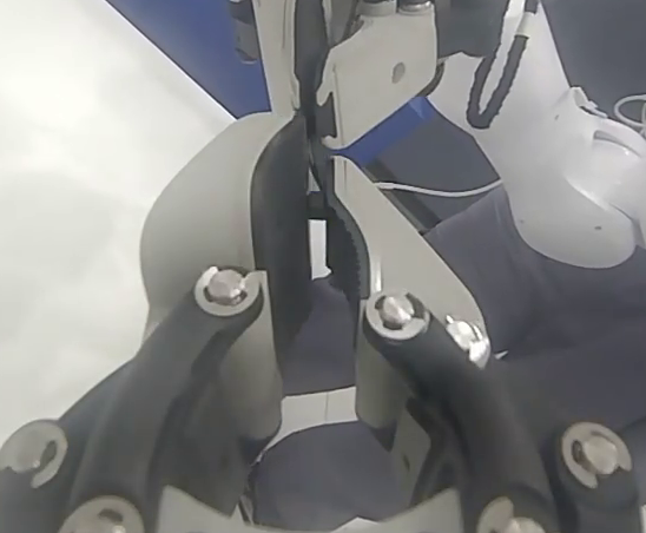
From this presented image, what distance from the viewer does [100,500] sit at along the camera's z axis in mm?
67

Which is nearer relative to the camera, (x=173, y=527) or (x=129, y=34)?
(x=173, y=527)

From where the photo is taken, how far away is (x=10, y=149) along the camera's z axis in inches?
14.43

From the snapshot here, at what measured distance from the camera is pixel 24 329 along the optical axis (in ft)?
1.056

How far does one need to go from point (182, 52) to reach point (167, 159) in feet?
0.668

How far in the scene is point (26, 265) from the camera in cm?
34.0

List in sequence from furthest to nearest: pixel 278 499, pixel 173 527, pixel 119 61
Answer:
pixel 278 499 > pixel 119 61 > pixel 173 527

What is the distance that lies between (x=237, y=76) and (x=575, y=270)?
0.434 meters

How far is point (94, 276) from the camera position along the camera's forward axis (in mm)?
374

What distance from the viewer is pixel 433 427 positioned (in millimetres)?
83

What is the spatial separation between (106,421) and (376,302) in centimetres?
4.3

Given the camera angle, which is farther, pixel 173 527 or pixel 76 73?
pixel 76 73

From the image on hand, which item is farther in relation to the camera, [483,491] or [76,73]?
[76,73]

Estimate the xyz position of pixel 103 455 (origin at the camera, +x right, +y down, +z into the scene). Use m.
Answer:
(-0.027, 0.023, 0.072)

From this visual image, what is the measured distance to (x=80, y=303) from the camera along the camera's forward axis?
35.7cm

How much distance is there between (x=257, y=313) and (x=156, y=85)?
48.7cm

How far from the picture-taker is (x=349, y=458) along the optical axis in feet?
2.930

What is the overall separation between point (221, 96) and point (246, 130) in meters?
0.562

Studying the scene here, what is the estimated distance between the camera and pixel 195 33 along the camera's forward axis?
23.75 inches

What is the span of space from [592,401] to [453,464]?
2.004ft

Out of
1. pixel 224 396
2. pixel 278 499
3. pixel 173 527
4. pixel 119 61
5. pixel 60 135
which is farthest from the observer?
pixel 278 499

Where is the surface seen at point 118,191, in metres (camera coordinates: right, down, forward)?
(-0.155, -0.056, 0.422)

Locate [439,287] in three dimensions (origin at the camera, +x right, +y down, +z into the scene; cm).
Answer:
(2.0, 0.3, 9.8)
